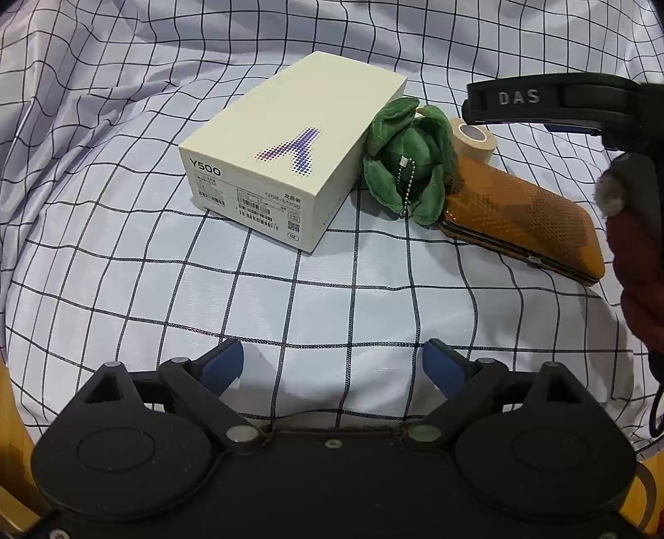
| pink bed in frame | no |
| Euclidean the orange textured flat case at x=523, y=212–the spot at x=358, y=222 | 12.4 cm |
| depth at the spot at x=422, y=74 | 32.8 cm |
| farther object (the spot at x=486, y=103 | the green leafy plush toy) | the green leafy plush toy |
| cream rectangular cardboard phone box in frame | yes |
| pale checked bedsheet in frame | yes |
